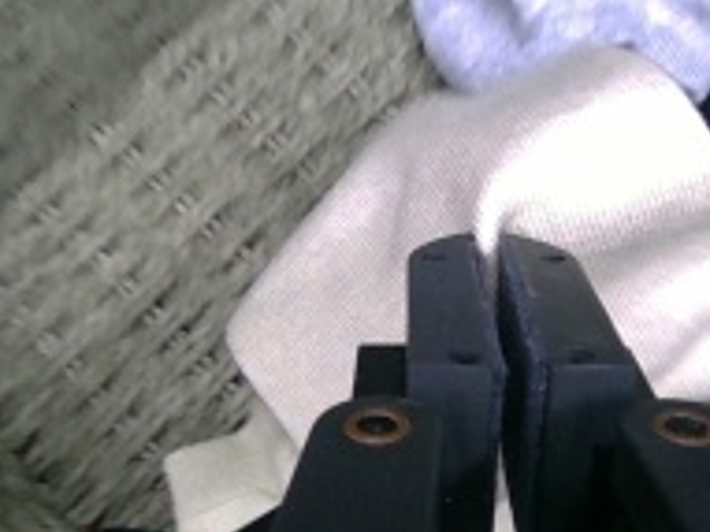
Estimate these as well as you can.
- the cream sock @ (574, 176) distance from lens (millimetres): 135
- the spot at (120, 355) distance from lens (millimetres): 219
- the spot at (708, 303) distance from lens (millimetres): 152
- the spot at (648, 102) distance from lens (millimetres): 140
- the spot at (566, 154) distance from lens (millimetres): 135
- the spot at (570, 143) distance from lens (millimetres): 136
